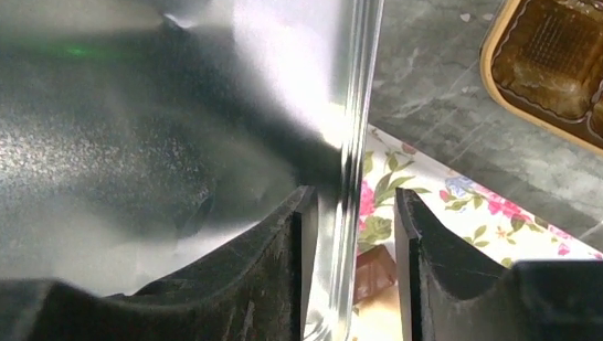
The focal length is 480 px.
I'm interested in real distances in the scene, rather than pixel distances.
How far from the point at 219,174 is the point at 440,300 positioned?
0.402 feet

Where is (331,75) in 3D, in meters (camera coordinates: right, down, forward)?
(0.011, -0.033, 0.166)

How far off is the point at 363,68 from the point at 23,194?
127 mm

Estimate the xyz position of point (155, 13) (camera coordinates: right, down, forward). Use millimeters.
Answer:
(-48, -52, 164)

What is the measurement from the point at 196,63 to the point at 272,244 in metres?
0.09

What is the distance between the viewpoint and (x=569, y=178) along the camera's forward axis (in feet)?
0.74

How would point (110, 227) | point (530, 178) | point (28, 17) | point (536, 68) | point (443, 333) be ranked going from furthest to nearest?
point (530, 178), point (536, 68), point (110, 227), point (28, 17), point (443, 333)

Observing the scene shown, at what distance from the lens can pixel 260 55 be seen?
0.17 m

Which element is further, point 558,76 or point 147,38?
point 558,76

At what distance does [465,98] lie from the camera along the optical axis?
23.2cm

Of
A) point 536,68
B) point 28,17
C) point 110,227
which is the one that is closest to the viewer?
point 28,17

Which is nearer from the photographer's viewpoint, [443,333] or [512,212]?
[443,333]

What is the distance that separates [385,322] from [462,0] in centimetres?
17.6

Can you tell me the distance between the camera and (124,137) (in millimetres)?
176

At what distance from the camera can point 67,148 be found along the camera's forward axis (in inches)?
7.00

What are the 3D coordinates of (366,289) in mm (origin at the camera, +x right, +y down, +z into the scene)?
(36, 65, 264)

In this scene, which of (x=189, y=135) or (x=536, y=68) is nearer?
(x=189, y=135)

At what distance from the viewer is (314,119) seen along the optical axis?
0.17 meters

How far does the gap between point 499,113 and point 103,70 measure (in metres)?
0.17

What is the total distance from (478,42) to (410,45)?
0.03 meters

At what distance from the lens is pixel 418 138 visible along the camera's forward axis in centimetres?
24.6

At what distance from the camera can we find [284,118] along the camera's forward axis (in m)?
0.17

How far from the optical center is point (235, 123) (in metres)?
0.17
